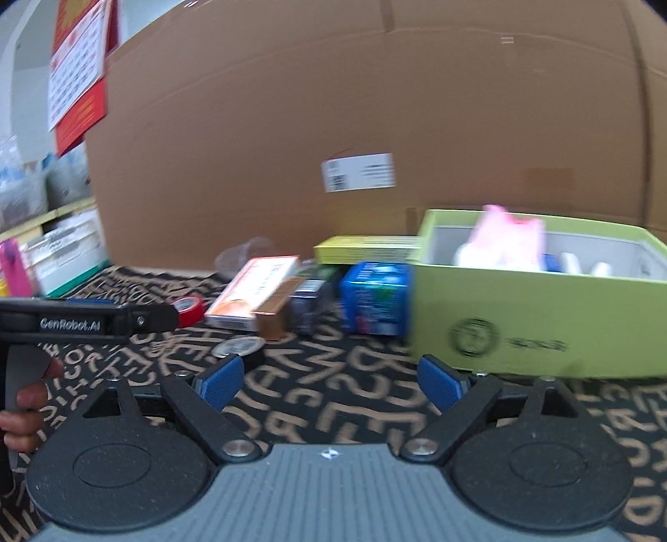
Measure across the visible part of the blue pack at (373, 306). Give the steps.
Real span ≈ 6.8 cm
Endpoints: (372, 335), (376, 261)
Apparent span = √((376 - 372)² + (335 - 261)²) = 74 px
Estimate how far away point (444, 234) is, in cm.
31.6
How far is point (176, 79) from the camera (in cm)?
34.9
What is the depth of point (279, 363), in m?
0.26
